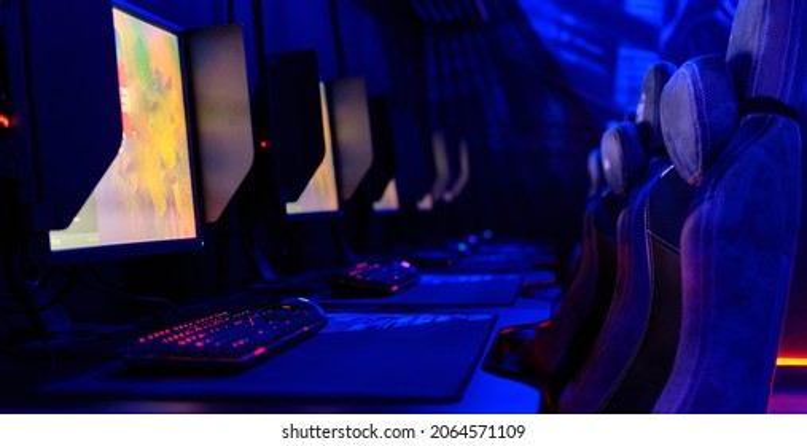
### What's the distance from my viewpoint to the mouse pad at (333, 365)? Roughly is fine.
Approximately 174 cm.

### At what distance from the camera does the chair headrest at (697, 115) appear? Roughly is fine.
Roughly 167 cm from the viewpoint.

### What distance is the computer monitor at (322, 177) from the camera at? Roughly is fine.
The depth is 328 cm.

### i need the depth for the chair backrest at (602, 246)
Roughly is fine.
I'd say 308 cm.

